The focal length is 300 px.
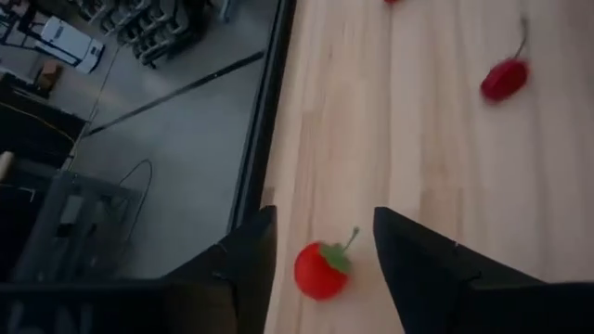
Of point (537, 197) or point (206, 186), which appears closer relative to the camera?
point (537, 197)

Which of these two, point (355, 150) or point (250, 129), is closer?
point (355, 150)

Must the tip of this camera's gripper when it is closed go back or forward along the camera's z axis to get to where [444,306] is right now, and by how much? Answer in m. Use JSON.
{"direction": "back", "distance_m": 0.044}

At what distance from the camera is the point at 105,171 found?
3.137 metres

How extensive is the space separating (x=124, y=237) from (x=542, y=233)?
106.13 inches

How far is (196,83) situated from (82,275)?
1872 mm

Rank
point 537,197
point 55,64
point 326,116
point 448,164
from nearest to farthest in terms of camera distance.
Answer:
point 537,197, point 448,164, point 326,116, point 55,64

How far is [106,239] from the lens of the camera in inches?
99.87

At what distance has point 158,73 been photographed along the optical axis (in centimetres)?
321.7

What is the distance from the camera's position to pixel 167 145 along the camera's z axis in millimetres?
2472

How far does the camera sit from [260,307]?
8.0cm

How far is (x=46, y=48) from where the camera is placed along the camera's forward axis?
4784mm

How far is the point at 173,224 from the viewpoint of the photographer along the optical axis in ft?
6.570

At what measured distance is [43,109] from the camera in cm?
387.0

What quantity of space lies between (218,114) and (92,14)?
1754mm

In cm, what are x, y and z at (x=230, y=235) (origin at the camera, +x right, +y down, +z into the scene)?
(-1.8, 1.7, 7.9)

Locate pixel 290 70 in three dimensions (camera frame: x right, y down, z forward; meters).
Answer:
(-0.011, -0.116, 0.353)

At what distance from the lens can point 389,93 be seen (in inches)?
10.03

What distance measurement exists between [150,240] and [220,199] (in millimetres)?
735

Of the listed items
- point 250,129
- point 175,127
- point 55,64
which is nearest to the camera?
point 250,129

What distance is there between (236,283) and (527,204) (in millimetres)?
181

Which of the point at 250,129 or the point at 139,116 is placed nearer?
the point at 250,129

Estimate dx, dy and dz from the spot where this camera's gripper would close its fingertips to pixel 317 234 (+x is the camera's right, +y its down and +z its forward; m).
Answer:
(0.006, 0.035, 0.140)

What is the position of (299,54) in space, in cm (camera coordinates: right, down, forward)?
(0.0, -13.6, 35.3)

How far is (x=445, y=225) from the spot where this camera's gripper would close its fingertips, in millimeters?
119

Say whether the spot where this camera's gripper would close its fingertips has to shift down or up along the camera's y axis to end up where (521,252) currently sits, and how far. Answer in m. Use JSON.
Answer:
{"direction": "down", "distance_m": 0.027}

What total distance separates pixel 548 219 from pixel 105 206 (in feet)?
10.587
